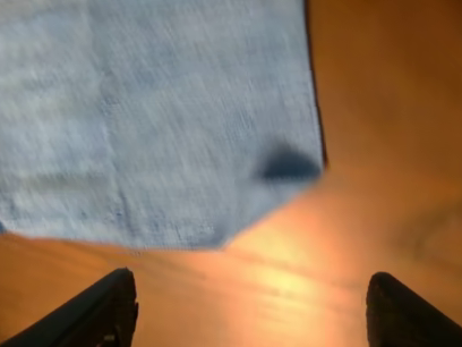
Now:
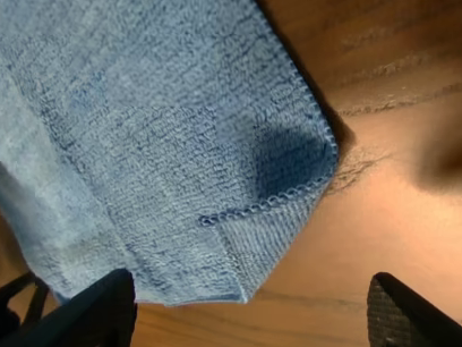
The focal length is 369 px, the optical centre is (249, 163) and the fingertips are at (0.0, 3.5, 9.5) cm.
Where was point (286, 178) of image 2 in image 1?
[283, 177]
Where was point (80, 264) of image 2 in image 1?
[53, 197]
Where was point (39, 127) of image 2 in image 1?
[89, 79]
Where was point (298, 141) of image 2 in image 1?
[302, 161]
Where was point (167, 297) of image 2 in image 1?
[132, 241]
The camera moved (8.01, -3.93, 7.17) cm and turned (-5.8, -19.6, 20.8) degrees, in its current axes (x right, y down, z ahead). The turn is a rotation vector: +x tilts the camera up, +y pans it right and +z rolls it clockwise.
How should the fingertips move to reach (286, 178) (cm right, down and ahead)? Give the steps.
In image 1: (283, 177)
Lens distortion: small
Without the rotation = (283, 177) rotated by (5.8, 19.6, -20.8) degrees = (413, 101)
Shift in x = 413 - 286 = 127 px
Pixels from centre = 413 - 249 = 164 px
Depth = (focal length · move right - pixels from centre · move ahead) / shift = (369 · 8.01 - 164 · 7.17) / 127 = (2955.69 - 1175.88) / 127 = 1779.81 / 127 = 14.0 cm
Right of the camera = (x - centre x) · depth / focal length = (286 - 249) · 14.0 / 369 = 1.4 cm
Down from the camera = (y - centre y) · depth / focal length = (178 - 163) · 14.0 / 369 = 0.6 cm
Offset = (right, down, depth) - fingertips = (1.4, 0.6, 14.0) - (0.0, 3.5, 9.5) = (1.4, -2.9, 4.5) cm
Between the fingers? no
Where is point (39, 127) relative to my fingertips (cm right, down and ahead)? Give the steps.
In image 1: (89, 79)
Lens distortion: small
Without the rotation = (89, 79) rotated by (5.8, 19.6, -20.8) degrees = (196, 86)
Shift in x = 196 - 39 = 157 px
Pixels from centre = 196 - 249 = -53 px
Depth = (focal length · move right - pixels from centre · move ahead) / shift = (369 · 8.01 - (-53) · 7.17) / 157 = (2955.69 - (-380.01)) / 157 = 3335.7 / 157 = 21.2 cm
Right of the camera ≈ -12.2 cm
Down from the camera ≈ -2.1 cm
Offset = (right, down, depth) - fingertips = (-12.2, -2.1, 21.2) - (0.0, 3.5, 9.5) = (-12.2, -5.6, 11.7) cm
Between the fingers? no
